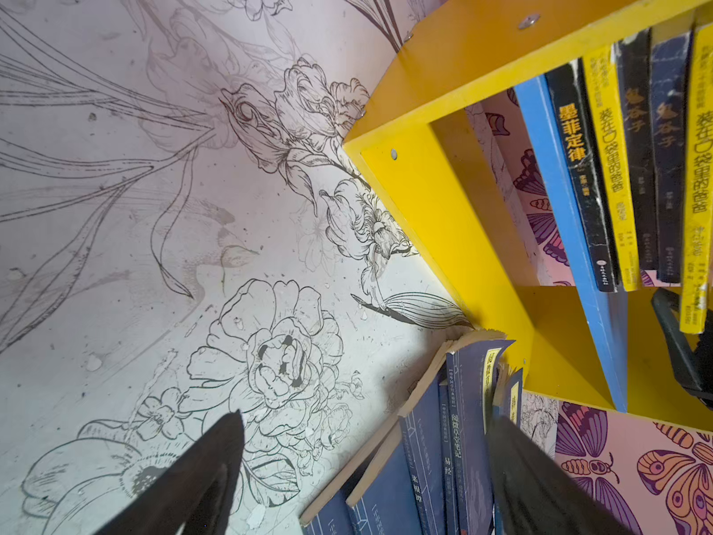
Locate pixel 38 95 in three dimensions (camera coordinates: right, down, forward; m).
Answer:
(-0.135, -0.069, 0.130)

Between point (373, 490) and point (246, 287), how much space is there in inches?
6.59

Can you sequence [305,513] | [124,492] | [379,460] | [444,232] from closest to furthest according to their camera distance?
[124,492] < [305,513] < [379,460] < [444,232]

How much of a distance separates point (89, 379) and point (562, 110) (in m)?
0.272

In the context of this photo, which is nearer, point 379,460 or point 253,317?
point 253,317

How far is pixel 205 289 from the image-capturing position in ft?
0.569

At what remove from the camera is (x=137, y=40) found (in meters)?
0.154

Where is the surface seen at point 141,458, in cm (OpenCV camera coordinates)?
(-10.5, 8.7, 15.1)

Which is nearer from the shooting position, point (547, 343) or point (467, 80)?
point (467, 80)

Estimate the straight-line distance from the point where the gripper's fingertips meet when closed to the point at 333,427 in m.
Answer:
0.154

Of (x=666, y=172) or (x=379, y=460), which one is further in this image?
(x=379, y=460)

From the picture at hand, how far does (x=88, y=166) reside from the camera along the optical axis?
14.0 centimetres

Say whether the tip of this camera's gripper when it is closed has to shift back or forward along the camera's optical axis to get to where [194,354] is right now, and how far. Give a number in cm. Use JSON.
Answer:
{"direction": "forward", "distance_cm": 7.4}

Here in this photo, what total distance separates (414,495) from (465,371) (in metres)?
0.110

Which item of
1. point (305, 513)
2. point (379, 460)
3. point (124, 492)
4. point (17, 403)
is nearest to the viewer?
point (17, 403)

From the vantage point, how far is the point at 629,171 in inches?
7.61

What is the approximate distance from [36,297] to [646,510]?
939 mm

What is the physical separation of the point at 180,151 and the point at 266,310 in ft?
0.325

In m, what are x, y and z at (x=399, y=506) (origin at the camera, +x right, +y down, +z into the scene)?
(0.035, 0.179, 0.244)

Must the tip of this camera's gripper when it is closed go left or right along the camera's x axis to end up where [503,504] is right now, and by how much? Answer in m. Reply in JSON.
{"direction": "right", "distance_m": 0.041}

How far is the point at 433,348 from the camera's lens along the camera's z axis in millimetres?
336

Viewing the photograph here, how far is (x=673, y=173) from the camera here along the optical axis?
17.9cm

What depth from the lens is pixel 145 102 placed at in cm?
15.6

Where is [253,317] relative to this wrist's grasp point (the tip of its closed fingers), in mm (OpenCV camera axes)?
(-66, -20, 97)

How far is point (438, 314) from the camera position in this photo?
34.4cm

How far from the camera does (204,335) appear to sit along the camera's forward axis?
0.172 metres

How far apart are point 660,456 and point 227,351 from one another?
2.863 feet
